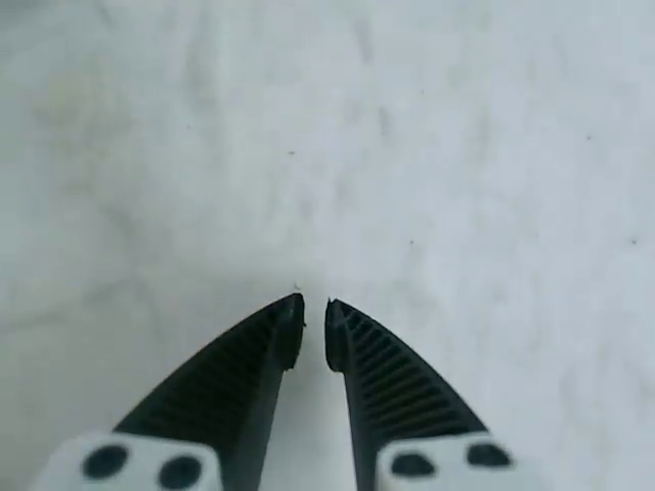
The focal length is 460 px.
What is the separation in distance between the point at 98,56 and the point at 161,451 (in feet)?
0.436

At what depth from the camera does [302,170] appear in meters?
0.146

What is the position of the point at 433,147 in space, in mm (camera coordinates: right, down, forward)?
(30, -31, 145)

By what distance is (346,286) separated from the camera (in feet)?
0.464

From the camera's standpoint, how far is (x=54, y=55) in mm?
153

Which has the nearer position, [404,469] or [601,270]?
[404,469]

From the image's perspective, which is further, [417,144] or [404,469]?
[417,144]

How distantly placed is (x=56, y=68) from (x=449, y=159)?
13.2cm

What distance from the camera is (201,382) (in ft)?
0.316

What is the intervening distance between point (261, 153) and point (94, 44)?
0.222ft

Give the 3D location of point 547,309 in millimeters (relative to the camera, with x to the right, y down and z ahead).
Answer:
(64, 19, 141)

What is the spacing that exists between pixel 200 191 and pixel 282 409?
0.072m

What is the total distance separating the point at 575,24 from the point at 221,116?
0.387 ft

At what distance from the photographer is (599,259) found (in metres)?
0.142

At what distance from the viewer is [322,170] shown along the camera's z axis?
5.72 inches

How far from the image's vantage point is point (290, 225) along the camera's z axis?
143mm

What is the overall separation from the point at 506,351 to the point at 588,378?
0.085 feet

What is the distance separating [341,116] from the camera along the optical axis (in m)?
0.147

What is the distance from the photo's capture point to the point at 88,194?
0.147m

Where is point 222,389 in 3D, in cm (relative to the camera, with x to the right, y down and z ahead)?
(-2.4, 3.0, 9.6)
